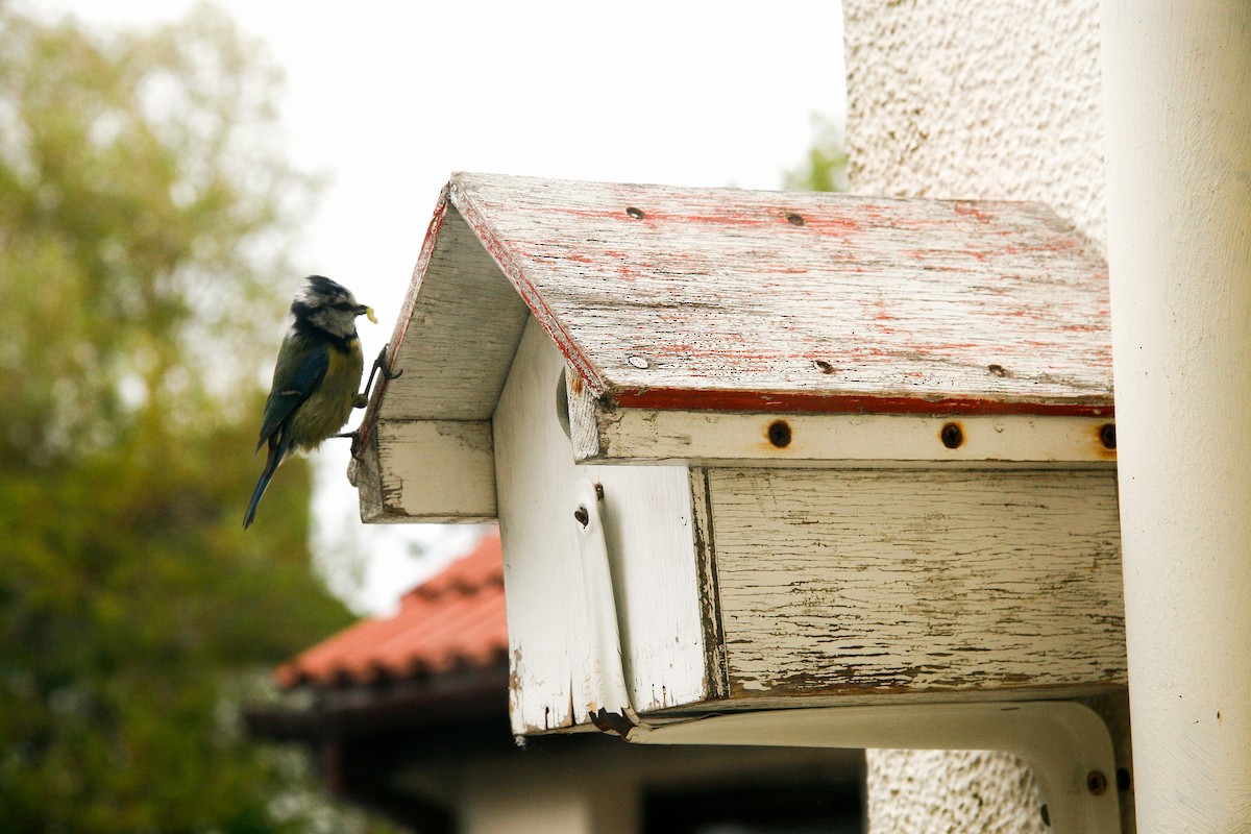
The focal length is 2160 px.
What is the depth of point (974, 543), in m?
0.975
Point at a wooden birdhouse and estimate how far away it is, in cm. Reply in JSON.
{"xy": [765, 443], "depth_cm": 90.3}
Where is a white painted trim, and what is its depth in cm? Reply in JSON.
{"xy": [832, 437], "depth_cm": 91.3}
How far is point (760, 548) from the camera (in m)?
0.938
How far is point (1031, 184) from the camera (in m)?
1.229
